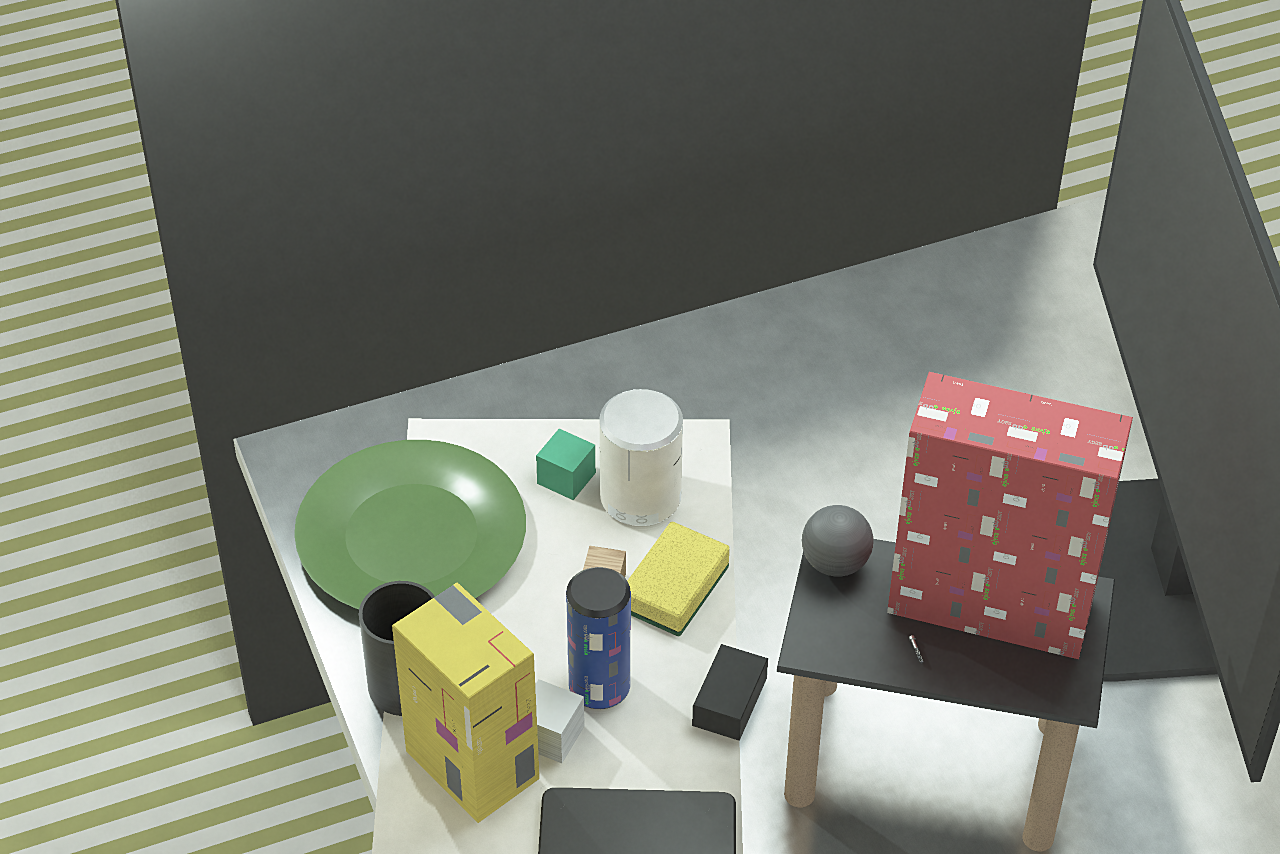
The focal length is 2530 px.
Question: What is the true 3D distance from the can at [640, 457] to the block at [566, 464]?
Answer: About 0.10 m.

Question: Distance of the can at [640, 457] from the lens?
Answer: Its depth is about 2.22 m.

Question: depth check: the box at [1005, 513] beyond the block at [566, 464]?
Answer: No

